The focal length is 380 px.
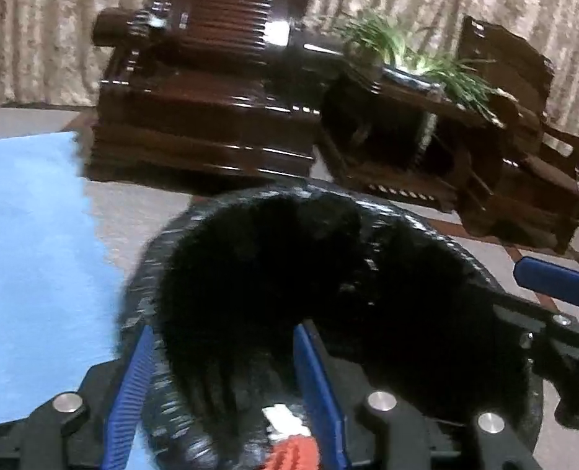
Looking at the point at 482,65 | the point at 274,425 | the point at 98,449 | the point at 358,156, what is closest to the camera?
the point at 98,449

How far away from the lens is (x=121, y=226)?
1084 millimetres

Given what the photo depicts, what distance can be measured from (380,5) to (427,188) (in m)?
0.96

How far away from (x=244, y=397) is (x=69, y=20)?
82.27 inches

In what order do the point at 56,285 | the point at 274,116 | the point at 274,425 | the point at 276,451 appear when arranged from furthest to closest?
the point at 274,116 → the point at 274,425 → the point at 276,451 → the point at 56,285

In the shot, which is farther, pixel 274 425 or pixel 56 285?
pixel 274 425

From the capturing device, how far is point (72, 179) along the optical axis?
368 millimetres

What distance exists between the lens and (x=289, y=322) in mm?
444

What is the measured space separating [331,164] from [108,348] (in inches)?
62.22

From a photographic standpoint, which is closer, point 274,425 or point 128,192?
point 274,425

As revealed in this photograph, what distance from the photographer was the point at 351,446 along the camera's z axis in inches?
2.57

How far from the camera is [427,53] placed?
183.0 cm

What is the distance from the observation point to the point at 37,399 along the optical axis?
0.578ft

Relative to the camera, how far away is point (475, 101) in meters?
1.50

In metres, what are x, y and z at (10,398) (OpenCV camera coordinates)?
(-0.164, 0.102, 0.168)

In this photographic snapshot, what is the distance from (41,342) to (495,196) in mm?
1712

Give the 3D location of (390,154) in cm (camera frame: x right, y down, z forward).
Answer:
(48.8, -37.5, 173.2)

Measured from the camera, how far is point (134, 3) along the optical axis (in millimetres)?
1575

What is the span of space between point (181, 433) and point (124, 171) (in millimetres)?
1343

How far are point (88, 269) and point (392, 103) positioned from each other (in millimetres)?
1425

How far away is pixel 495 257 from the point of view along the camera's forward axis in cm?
149.8

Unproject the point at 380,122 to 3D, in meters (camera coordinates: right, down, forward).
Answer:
(0.385, -0.457, 1.489)

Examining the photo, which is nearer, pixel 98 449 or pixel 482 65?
pixel 98 449
